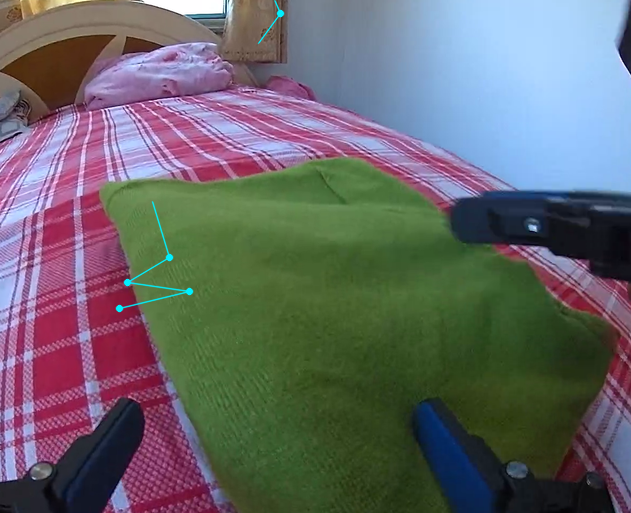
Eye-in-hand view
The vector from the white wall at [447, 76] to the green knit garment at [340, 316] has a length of 1622mm.
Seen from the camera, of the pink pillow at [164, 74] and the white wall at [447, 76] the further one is the white wall.
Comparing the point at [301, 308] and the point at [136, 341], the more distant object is the point at [136, 341].
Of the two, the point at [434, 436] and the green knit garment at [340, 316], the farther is the green knit garment at [340, 316].
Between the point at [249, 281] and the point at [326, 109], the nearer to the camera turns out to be the point at [249, 281].
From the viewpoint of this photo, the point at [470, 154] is 1355mm away.
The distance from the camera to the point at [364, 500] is 74mm.
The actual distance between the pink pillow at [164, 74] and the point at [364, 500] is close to 1278mm.
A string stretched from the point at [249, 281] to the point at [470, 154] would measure 1526mm.
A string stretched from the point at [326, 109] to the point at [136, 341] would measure 776mm.
